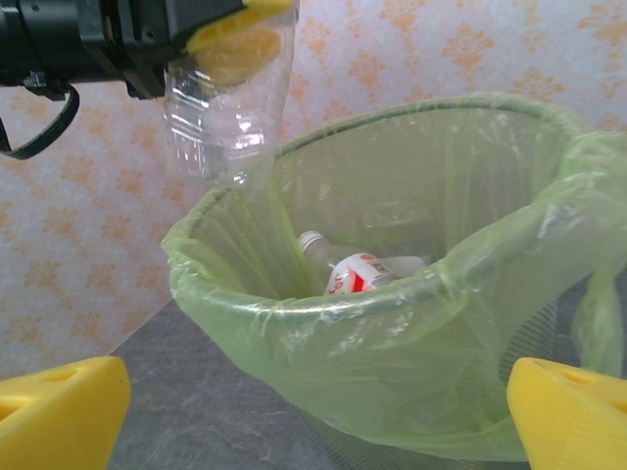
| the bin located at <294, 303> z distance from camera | 6.5 in |
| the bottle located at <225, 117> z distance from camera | 8.5 in |
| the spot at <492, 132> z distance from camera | 11.5 in |
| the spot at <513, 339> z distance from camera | 6.2 in |
